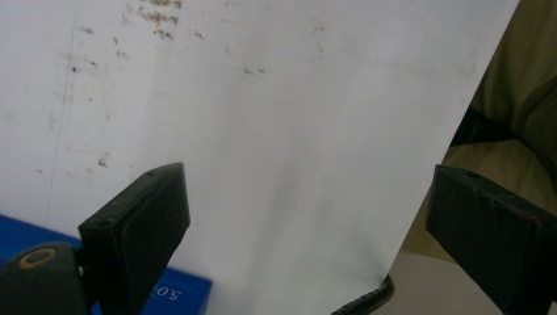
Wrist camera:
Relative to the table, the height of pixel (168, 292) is 2.8 centimetres.
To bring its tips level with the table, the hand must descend 11.1 centimetres.
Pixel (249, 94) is 0.0 centimetres above the table.
